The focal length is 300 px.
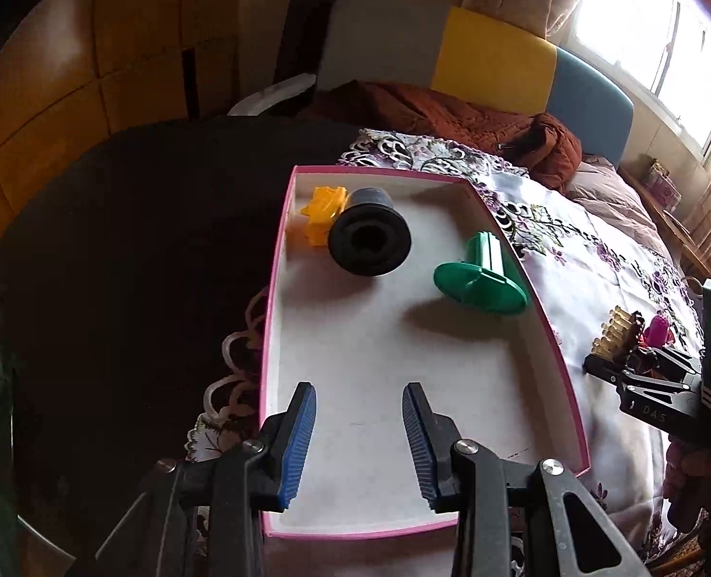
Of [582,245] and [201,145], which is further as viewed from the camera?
[201,145]

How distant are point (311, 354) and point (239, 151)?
1.047 ft

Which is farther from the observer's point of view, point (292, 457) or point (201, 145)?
point (201, 145)

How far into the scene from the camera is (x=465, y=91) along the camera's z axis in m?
0.721

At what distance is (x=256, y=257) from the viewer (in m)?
0.229

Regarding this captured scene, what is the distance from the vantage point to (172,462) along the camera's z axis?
0.206 ft

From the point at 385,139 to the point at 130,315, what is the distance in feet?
1.182

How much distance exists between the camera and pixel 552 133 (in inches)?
21.54

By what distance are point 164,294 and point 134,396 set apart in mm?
85

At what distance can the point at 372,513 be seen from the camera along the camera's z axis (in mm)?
121

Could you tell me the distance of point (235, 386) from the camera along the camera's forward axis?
160 mm

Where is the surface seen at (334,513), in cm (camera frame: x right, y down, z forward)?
(-1.1, 11.5, 11.9)

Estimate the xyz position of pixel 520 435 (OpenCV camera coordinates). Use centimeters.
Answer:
(10.8, 9.3, 15.2)

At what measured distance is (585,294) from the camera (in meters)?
0.254

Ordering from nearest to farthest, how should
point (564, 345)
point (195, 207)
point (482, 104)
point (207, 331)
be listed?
point (207, 331)
point (564, 345)
point (195, 207)
point (482, 104)

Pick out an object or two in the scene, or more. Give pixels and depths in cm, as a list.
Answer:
- green spool [481,274]: 18.8 cm
- black cylinder [370,238]: 20.5 cm
- pink box [274,313]: 17.2 cm
- table [125,265]: 21.4 cm

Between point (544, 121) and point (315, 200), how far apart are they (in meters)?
0.745

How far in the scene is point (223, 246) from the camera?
0.234 meters
